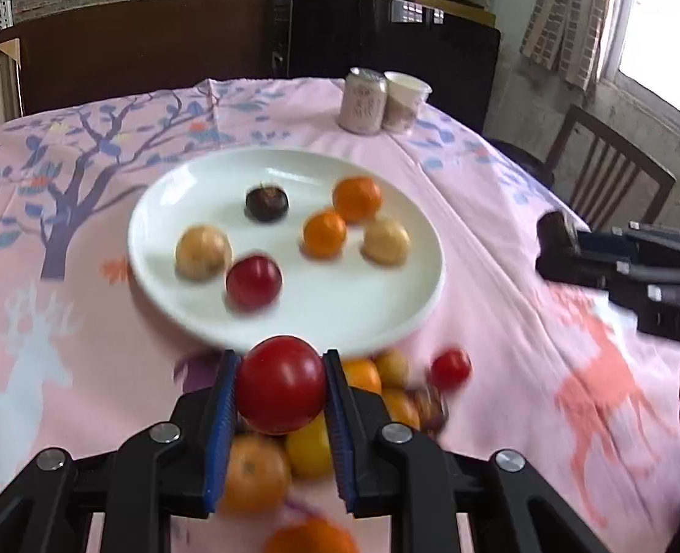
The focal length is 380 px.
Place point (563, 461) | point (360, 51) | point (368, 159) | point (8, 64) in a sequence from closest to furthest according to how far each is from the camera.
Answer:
point (563, 461), point (368, 159), point (8, 64), point (360, 51)

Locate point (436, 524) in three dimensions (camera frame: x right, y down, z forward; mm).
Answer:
(18, 41, 52)

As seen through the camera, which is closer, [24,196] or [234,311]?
[234,311]

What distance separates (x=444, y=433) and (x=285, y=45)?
1239mm

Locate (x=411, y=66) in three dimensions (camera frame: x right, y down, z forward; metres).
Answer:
(0.294, -0.774, 1.243)

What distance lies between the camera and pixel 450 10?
1.196 m

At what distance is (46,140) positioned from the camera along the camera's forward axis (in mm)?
379

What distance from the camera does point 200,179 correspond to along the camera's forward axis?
33.3 cm

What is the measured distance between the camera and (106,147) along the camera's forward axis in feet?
1.295

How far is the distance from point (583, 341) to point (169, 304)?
0.368m

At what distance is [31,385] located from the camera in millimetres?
177

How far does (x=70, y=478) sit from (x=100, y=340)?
7.83 inches

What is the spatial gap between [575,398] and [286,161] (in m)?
0.361

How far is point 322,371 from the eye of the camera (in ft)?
0.357

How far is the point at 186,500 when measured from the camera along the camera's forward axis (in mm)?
58

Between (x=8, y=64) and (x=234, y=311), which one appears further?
(x=8, y=64)

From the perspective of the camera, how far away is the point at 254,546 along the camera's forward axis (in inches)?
6.25

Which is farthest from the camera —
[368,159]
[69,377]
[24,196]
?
[368,159]

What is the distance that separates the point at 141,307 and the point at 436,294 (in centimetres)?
21.6

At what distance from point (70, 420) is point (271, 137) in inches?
16.24

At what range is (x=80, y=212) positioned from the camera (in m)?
0.302

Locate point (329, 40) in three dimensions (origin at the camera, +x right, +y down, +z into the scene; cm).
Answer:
(-0.6, -76.1, 105.4)

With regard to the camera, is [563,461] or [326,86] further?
[326,86]
